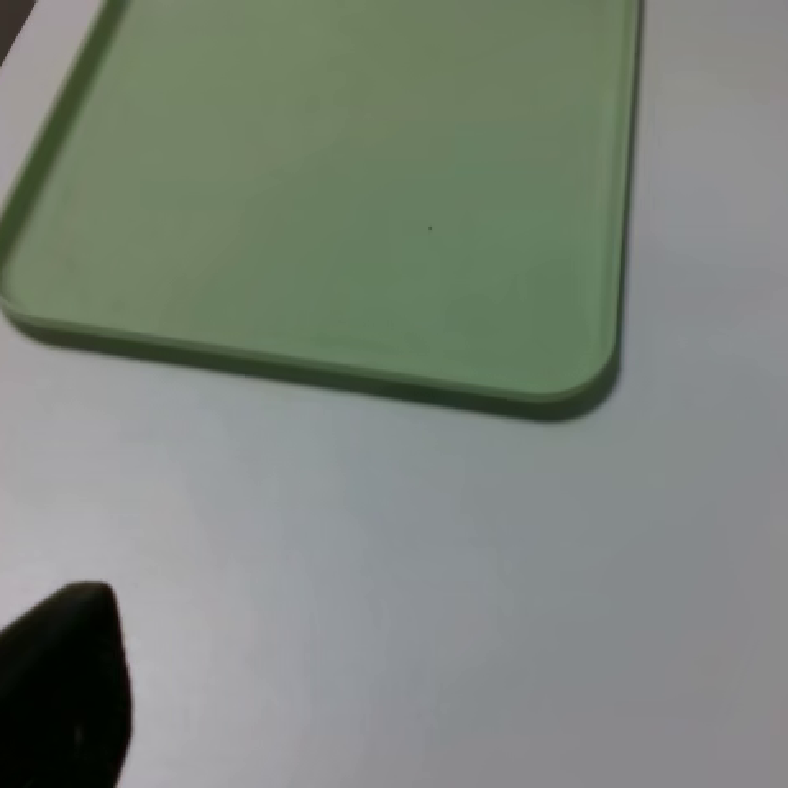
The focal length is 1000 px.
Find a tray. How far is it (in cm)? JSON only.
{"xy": [342, 183], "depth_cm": 45.9}
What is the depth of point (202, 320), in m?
0.41
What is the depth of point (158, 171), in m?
0.46
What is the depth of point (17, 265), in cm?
42.4
